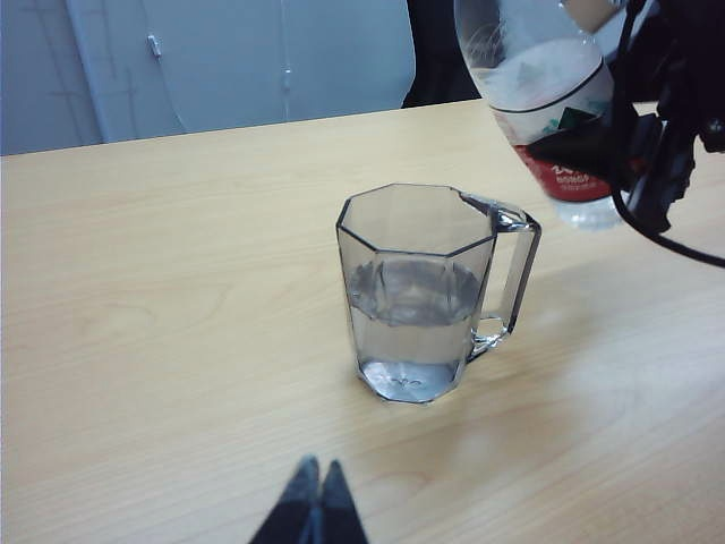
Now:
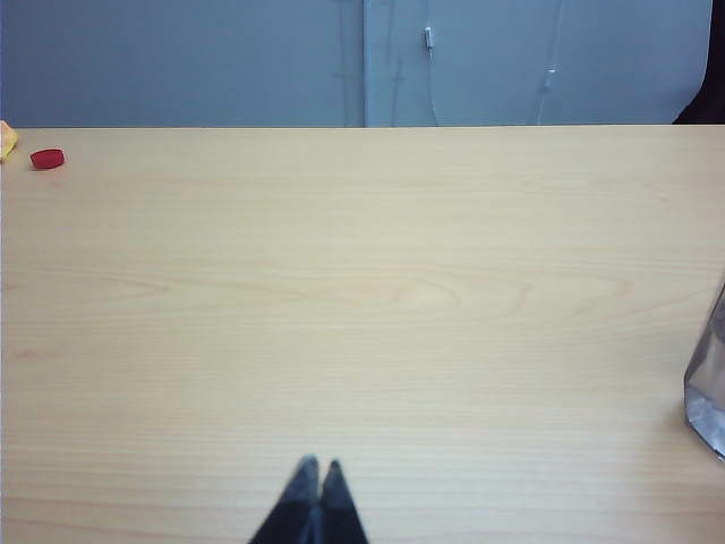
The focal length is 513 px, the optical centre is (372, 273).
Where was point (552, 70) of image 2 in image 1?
[288, 71]
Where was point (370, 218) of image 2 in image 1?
[60, 248]
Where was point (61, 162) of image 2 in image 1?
out of view
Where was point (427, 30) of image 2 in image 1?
[151, 38]
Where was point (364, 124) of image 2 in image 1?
[103, 143]
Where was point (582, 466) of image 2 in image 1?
[266, 445]
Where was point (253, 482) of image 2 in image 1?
out of view
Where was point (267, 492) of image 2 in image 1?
out of view
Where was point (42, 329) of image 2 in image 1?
out of view
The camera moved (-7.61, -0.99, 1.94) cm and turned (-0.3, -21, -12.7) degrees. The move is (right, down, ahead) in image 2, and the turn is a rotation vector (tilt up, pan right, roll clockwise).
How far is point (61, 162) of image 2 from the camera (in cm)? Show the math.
Same point in image 1: out of view, so can't triangulate
Depth ≈ 58.3 cm
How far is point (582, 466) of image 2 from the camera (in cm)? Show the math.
Same point in image 1: (266, 445)
Lens distortion: small
Without the rotation = (266, 445) rotated by (0.3, 21, 12.7) degrees = (420, 432)
Parallax in x = 420 - 582 = -162 px
Pixels from centre = 420 - 372 = 48 px
Depth = (focal length × move right - pixels from centre × move ahead) / parallax = (513 × (-7.61) - 48 × 1.94) / (-162) = (-3903.93 - 93.12) / (-162) = -3997.05 / (-162) = 24.7 cm
